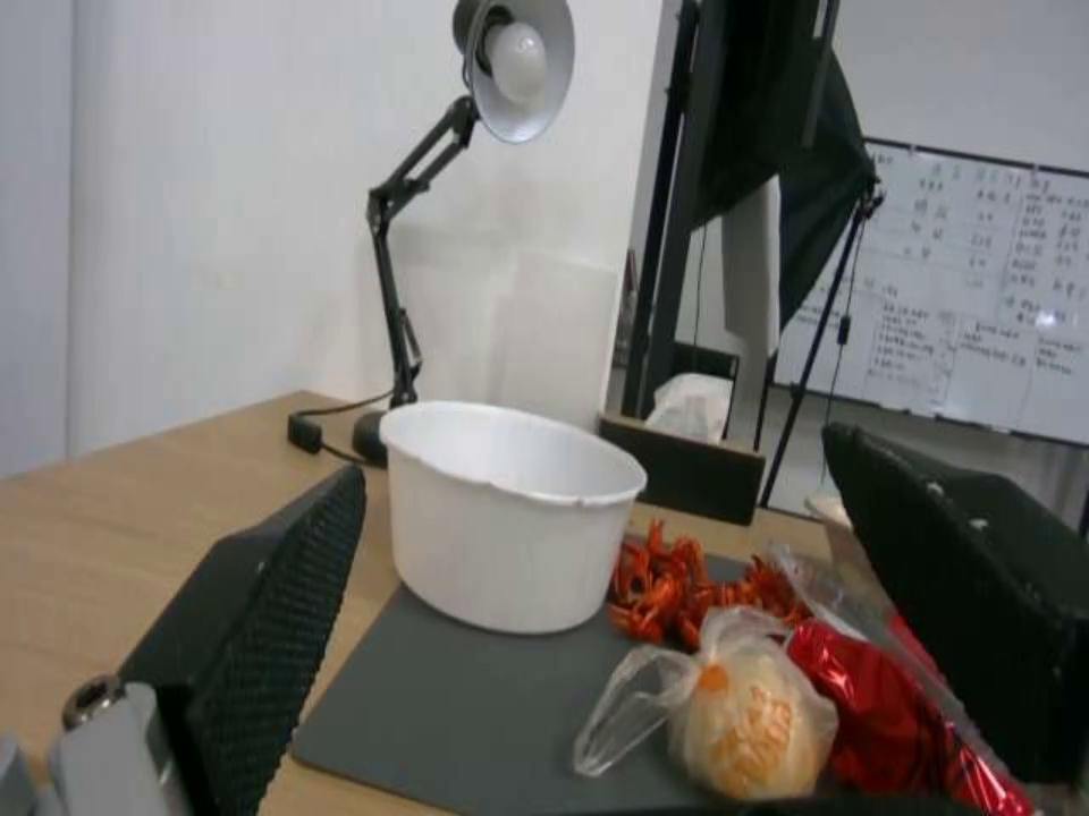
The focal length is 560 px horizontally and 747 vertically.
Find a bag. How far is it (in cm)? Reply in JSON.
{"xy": [750, 723], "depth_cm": 28.6}
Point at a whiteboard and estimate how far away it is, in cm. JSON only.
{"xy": [965, 290], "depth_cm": 241.0}
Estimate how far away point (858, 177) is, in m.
1.344
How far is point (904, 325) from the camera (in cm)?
245.8
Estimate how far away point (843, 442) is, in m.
0.114
